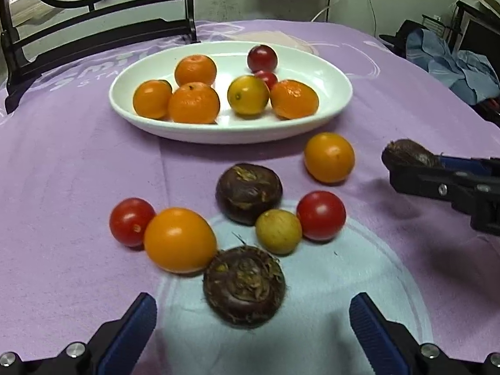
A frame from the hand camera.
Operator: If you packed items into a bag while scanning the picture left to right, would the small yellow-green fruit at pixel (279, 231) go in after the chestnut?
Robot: no
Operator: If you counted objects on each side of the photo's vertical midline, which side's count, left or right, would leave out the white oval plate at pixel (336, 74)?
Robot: left
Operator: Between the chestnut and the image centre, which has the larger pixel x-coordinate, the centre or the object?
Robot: the object
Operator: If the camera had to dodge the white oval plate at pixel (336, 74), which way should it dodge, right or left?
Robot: left
